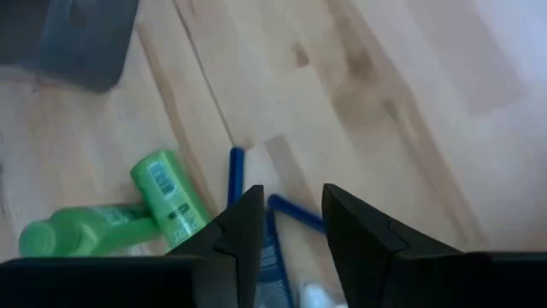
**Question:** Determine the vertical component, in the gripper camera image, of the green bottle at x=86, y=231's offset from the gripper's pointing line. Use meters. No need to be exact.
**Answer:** Nudge it 0.04 m down.

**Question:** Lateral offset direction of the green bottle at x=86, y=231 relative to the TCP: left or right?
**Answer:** Pretty sure it's left.

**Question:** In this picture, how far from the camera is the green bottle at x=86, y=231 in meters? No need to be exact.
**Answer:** Estimated at 0.16 m.

